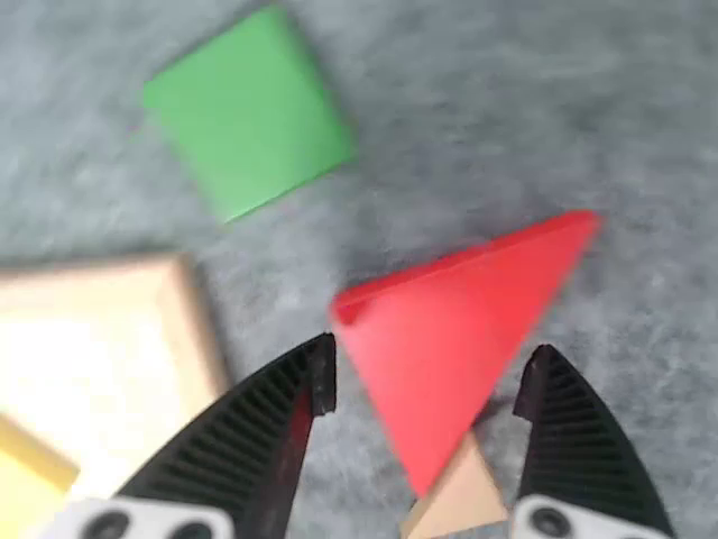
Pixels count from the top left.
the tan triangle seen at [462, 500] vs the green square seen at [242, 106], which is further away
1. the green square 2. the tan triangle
2
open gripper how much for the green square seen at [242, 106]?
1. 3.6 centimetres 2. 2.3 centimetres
1
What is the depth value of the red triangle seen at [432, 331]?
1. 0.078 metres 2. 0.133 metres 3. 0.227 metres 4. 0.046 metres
2
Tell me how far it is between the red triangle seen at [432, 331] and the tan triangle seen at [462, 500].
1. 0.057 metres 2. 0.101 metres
1
